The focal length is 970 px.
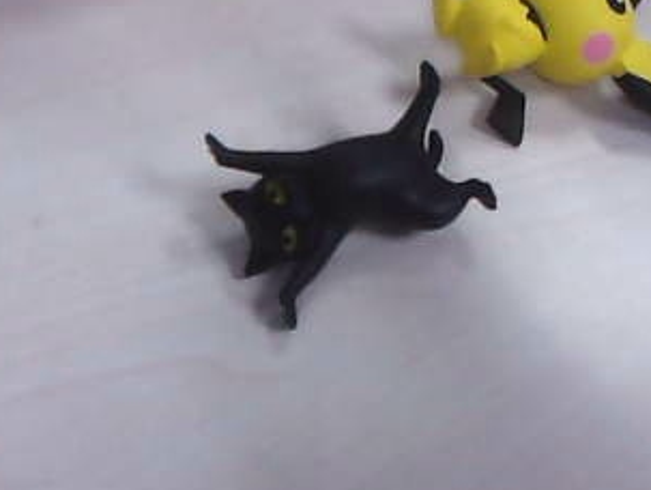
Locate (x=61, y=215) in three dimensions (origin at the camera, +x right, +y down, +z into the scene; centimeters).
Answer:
(-5.8, -0.6, 21.6)

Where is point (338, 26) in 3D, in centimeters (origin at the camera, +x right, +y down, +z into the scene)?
(0.3, -5.9, 25.9)

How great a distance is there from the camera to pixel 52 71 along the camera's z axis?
9.54 inches

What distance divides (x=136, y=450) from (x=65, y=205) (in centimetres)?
6.1

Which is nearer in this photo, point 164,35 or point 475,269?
point 475,269

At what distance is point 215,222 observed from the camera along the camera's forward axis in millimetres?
217

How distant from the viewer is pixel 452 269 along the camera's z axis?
21.3 centimetres

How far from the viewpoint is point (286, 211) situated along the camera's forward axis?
202 mm

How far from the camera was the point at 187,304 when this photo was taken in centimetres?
20.4

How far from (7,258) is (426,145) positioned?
9.3cm

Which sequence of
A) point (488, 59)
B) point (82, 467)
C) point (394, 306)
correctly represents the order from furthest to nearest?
point (488, 59)
point (394, 306)
point (82, 467)

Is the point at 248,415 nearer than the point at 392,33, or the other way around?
the point at 248,415

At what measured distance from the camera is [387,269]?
0.212 m

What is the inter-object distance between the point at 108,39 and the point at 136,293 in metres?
0.080

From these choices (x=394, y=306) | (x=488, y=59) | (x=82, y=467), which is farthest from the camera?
(x=488, y=59)

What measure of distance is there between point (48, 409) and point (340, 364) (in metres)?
0.057

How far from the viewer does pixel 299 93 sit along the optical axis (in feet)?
0.797

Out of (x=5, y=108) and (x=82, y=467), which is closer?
(x=82, y=467)

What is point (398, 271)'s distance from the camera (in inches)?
8.35

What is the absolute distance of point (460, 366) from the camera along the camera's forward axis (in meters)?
0.200

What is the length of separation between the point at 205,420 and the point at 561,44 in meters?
0.122

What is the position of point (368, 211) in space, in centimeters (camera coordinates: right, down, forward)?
(0.9, -0.7, 20.4)

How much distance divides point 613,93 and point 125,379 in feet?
0.465
